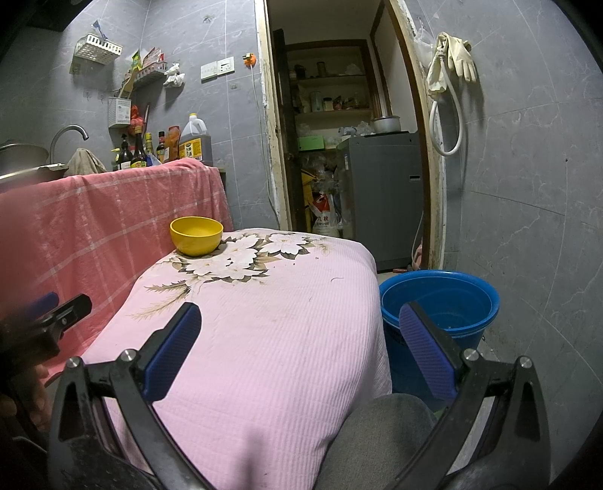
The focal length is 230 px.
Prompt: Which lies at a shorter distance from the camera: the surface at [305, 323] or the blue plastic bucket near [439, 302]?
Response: the surface at [305, 323]

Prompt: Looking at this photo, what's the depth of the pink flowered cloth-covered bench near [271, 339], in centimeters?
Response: Depth: 24.8 centimeters.

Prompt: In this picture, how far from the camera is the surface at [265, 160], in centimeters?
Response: It's roughly 93.9 centimeters from the lens.

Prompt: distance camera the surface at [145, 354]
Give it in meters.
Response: 0.064 meters from the camera.

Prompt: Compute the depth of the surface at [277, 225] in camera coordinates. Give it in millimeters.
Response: The depth is 1012 millimeters.

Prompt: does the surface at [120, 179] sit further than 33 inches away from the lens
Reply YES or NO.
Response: NO.

